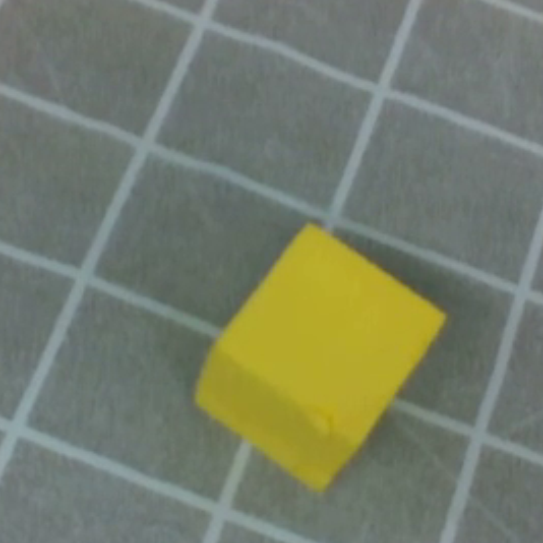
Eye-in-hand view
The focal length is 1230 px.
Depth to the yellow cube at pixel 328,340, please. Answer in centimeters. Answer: 23.7 cm
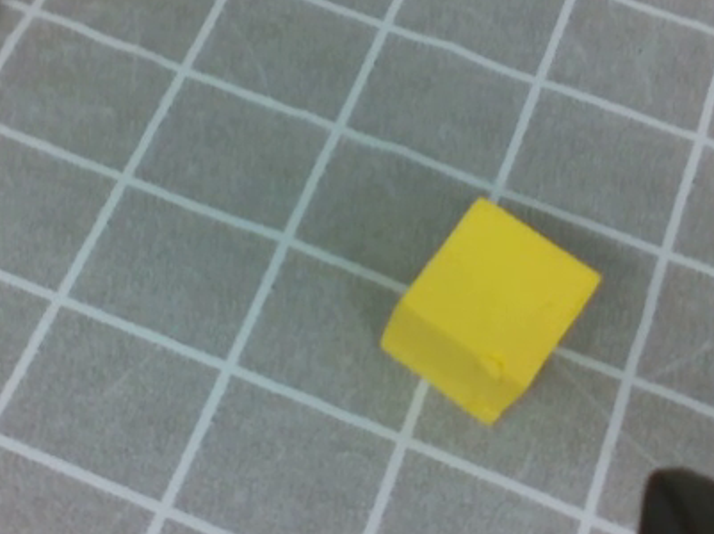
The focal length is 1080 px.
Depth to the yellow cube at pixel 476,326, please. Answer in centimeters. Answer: 24.1 cm
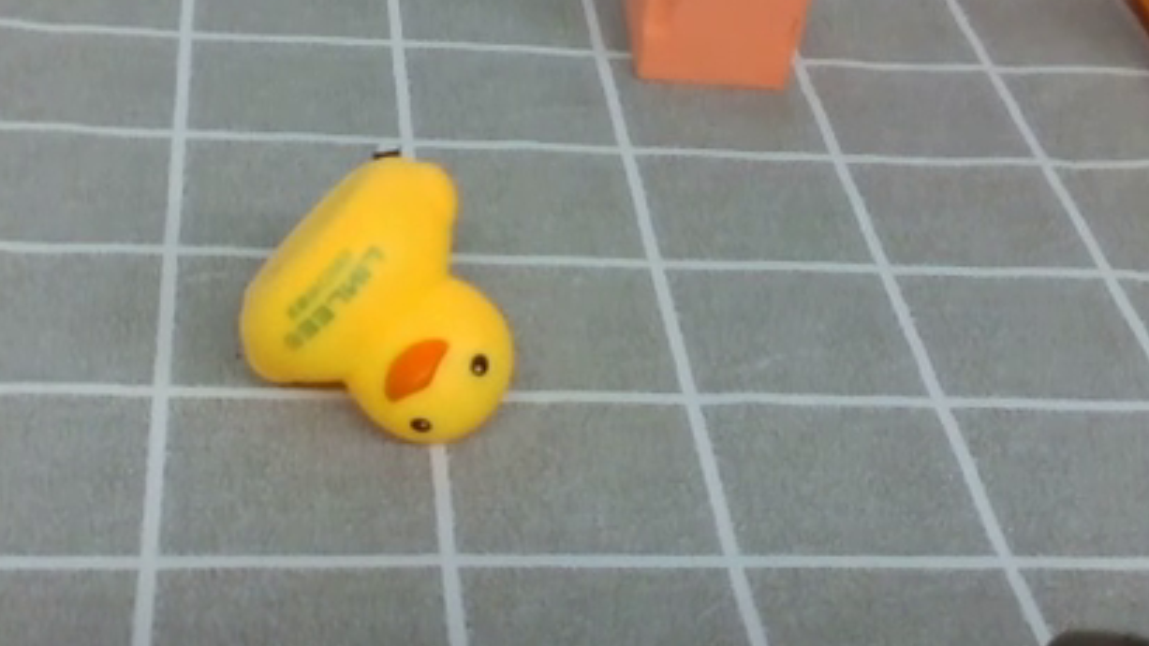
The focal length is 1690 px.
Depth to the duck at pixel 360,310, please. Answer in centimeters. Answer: 29.2 cm
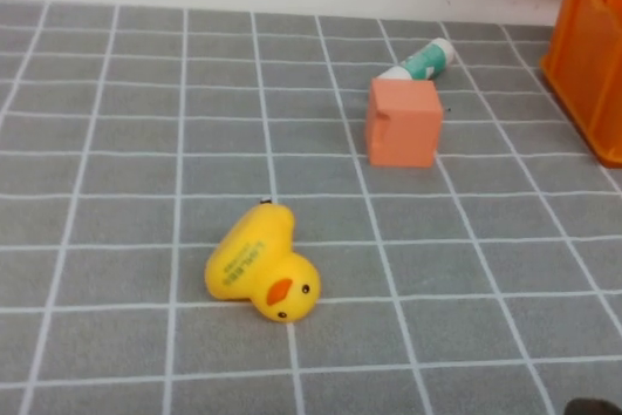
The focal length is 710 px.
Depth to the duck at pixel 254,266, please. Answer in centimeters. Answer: 29.1 cm
